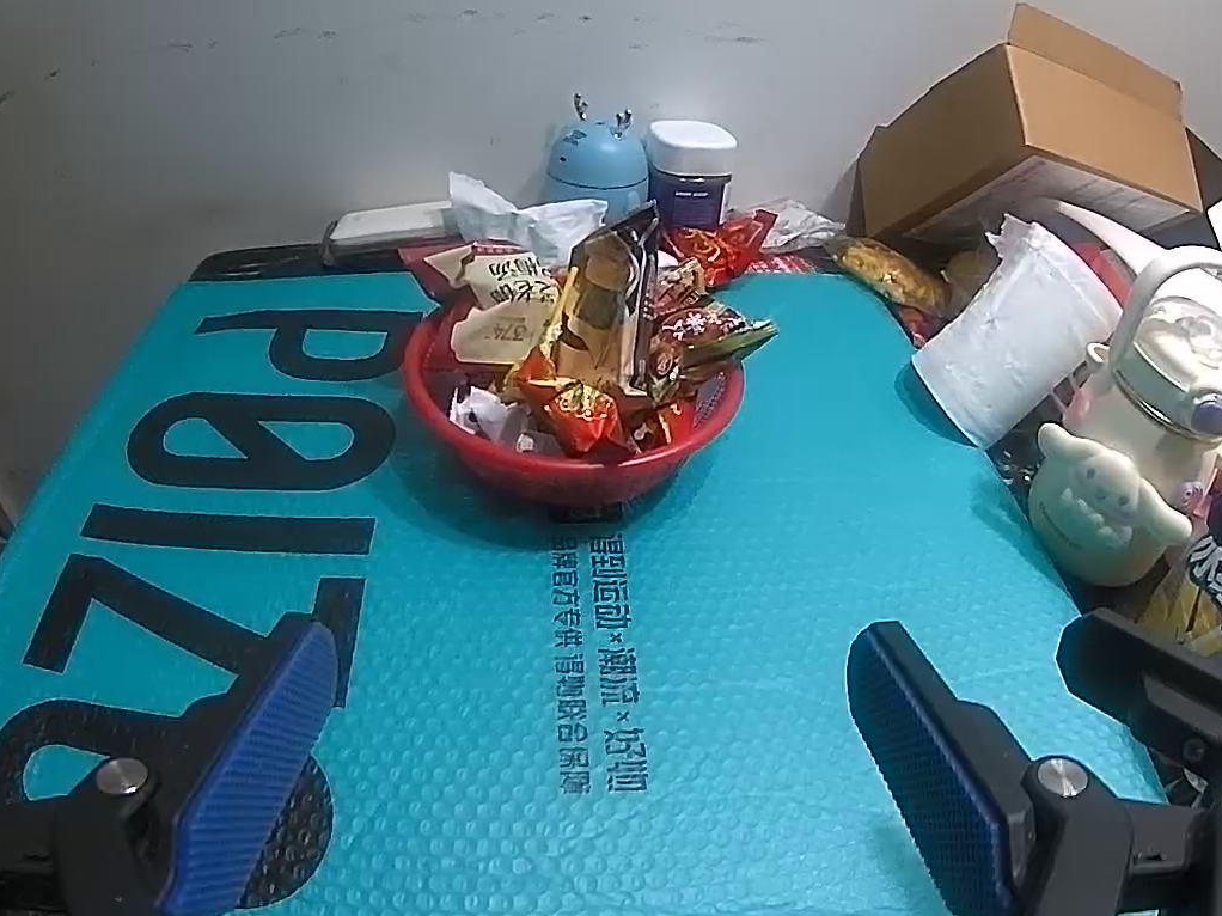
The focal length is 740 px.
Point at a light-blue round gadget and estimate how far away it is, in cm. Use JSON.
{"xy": [598, 158], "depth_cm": 54.8}
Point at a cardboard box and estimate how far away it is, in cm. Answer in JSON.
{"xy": [1056, 115], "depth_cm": 41.2}
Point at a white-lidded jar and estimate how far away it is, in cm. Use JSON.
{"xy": [691, 158], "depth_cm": 55.9}
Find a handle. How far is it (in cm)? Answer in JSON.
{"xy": [1175, 261], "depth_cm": 26.0}
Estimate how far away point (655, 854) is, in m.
0.242
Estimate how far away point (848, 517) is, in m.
0.375
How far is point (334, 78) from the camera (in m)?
0.543
